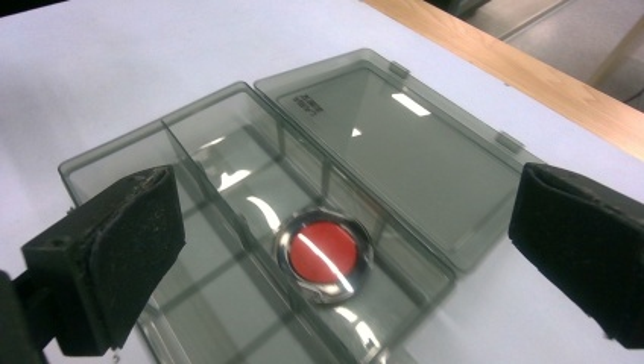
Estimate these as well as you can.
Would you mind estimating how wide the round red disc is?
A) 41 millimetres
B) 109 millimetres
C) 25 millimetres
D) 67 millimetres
A)
